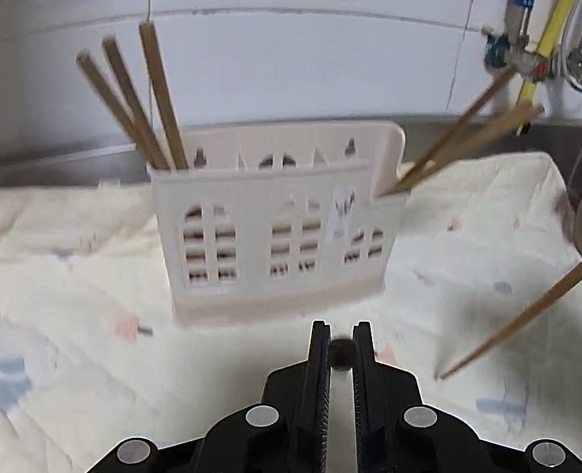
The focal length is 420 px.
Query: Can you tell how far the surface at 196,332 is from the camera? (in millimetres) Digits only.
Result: 328
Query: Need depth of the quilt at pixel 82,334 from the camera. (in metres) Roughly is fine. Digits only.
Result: 0.31
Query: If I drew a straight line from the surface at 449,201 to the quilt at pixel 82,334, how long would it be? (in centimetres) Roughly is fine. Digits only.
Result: 42
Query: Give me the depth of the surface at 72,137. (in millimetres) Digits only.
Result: 338
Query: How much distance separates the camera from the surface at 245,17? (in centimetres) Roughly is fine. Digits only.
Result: 33
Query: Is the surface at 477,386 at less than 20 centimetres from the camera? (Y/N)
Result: N
